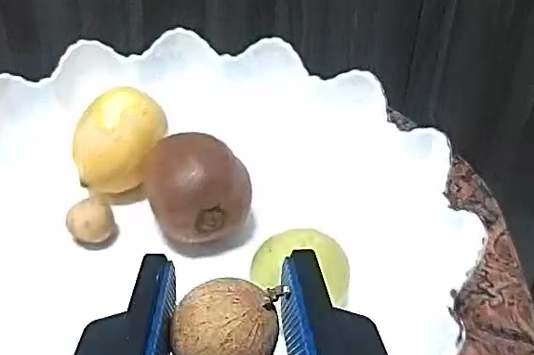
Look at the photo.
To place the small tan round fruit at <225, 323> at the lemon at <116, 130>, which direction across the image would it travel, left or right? Left
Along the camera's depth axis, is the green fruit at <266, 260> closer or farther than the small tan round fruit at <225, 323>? Farther
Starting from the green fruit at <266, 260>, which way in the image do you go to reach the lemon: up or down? Up
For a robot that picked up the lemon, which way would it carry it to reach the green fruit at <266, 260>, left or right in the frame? Right
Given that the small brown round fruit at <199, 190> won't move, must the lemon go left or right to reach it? Right
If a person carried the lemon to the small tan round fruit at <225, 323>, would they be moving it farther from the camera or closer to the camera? Closer
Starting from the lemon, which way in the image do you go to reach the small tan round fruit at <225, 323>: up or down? Down
